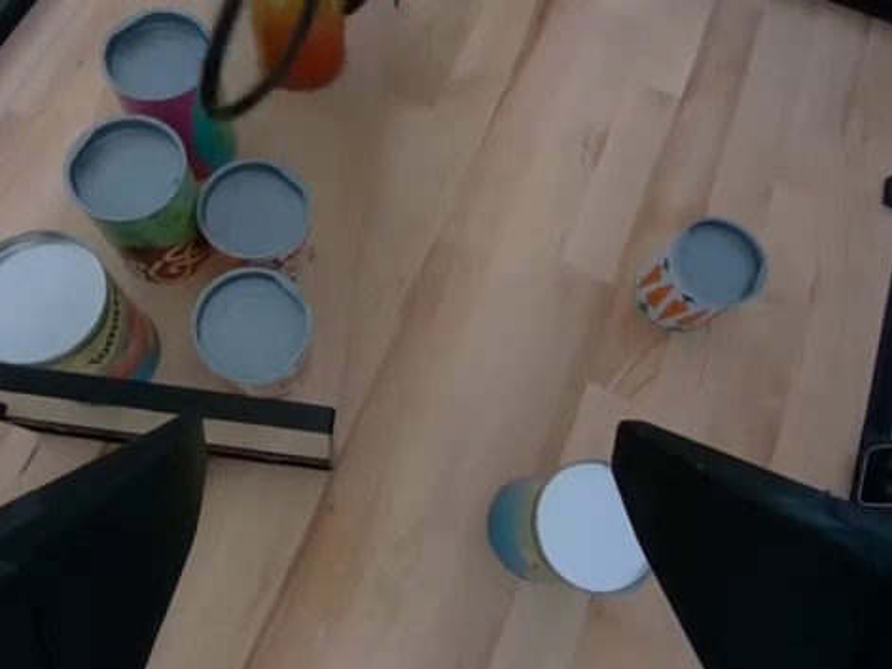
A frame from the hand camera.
If the camera were level and pointing due south, would the green can at pixel (x=129, y=180) be toward the west or east?
east
Poking the silver-topped can at pixel (x=252, y=207) so it drifts away from the white-topped can at pixel (x=563, y=541): left or right side, as the camera sees it?
right
If a bug swapped left and right in a detector, which object would it wrongly call the left one, the green can at pixel (x=129, y=180) or the white-topped can at pixel (x=563, y=541)?
the white-topped can
Suppose the wrist-camera picture is spun 180 degrees. Of the white-topped can at pixel (x=563, y=541) or the silver-topped can at pixel (x=252, y=207), which ends up closer to the image's bottom?
the silver-topped can
When handing tools across in bottom-to-top image order, which of the silver-topped can at pixel (x=252, y=207) or the white-topped can at pixel (x=563, y=541) passes over first?
the white-topped can
Splitting the photo down the middle, which half would be wrong to throw away if the silver-topped can at pixel (x=252, y=207) is needed, right or left?
left
